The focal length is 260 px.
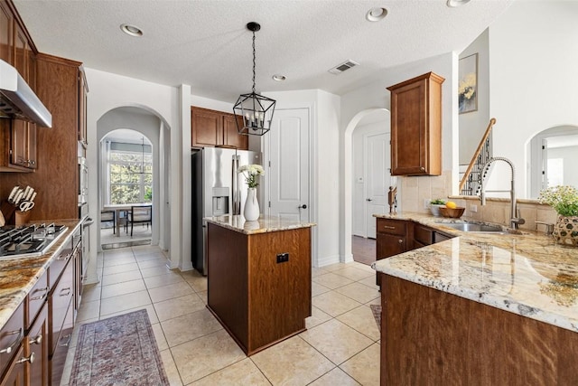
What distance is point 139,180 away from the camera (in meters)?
8.68

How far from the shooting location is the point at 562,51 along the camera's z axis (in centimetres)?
397

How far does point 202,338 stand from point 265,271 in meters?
0.80

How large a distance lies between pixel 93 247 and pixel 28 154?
1.63 metres

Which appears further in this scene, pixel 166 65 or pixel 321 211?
pixel 321 211

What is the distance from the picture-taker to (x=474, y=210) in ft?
8.49

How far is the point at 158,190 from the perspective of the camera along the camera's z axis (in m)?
5.34

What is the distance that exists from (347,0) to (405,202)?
2.41 metres

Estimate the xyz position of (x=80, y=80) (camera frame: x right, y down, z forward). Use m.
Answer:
(-2.16, -1.16, 2.67)

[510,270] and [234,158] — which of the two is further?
[234,158]

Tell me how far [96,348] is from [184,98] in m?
3.19

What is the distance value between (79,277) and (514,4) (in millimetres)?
7356

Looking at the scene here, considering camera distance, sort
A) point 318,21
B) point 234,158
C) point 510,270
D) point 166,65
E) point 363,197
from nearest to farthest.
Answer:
point 510,270 → point 318,21 → point 166,65 → point 234,158 → point 363,197

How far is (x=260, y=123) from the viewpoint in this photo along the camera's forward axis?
2396 millimetres

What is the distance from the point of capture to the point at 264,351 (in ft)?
6.42

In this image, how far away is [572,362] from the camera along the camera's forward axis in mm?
620

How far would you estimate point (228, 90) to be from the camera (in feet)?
13.3

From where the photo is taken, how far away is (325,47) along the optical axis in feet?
9.22

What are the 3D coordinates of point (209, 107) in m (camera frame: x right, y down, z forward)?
(-1.39, -1.49, 4.48)

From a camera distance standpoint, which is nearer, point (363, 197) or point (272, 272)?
point (272, 272)

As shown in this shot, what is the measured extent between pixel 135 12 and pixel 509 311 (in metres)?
3.08

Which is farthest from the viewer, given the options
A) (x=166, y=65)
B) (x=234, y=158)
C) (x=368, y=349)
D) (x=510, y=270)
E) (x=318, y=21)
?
(x=234, y=158)

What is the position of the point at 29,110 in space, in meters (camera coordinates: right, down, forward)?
(-1.42, -0.45, 1.41)
